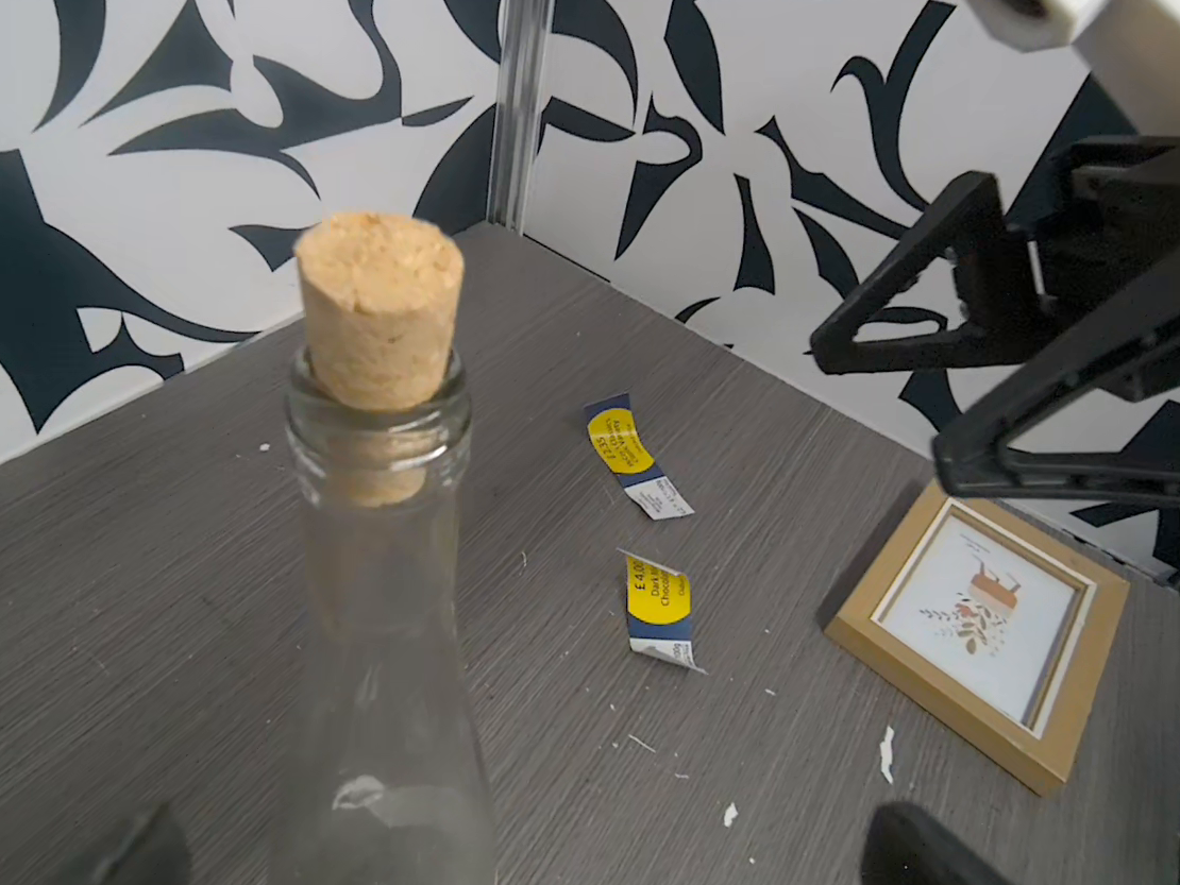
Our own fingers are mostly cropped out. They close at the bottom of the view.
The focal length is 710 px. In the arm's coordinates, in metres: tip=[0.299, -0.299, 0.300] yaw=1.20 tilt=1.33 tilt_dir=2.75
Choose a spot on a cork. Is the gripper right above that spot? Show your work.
Cork: pixel (382, 268)
Spot straight below the gripper: below the picture
Gap right in the picture ~ -0.024 m
Gap up in the picture ~ 0.045 m
Picture right, in the arm's axes = (cos(yaw), sin(yaw)) = (cos(1.20), sin(1.20)) = (0.362, 0.932)
Picture up, in the arm's axes = (-sin(yaw), cos(yaw)) = (-0.932, 0.362)
Move = gap right * picture right + gap up * picture up = -0.024 * (0.362, 0.932) + 0.045 * (-0.932, 0.362) = (-0.051, -0.006) m
Target = tip + move = (0.299, -0.299) + (-0.051, -0.006) = (0.248, -0.305) m
Distance to move = sqrt((-0.051)**2 + (-0.006)**2) = 0.051 m
Lined up (within 0.02 m)? 0.051 >= 0.02, so no
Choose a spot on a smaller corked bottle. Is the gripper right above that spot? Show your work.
Smaller corked bottle: pixel (382, 834)
Spot straight below the gripper: below the picture
Gap right in the picture ~ -0.023 m
Gap up in the picture ~ 0.033 m
Picture right, in the arm's axes = (cos(yaw), sin(yaw)) = (cos(1.20), sin(1.20)) = (0.362, 0.932)
Picture up, in the arm's axes = (-sin(yaw), cos(yaw)) = (-0.932, 0.362)
Move = gap right * picture right + gap up * picture up = -0.023 * (0.362, 0.932) + 0.033 * (-0.932, 0.362) = (-0.039, -0.009) m
Target = tip + move = (0.299, -0.299) + (-0.039, -0.009) = (0.260, -0.308) m
Distance to move = sqrt((-0.039)**2 + (-0.009)**2) = 0.040 m
Lined up (within 0.02 m)? 0.040 >= 0.02, so no
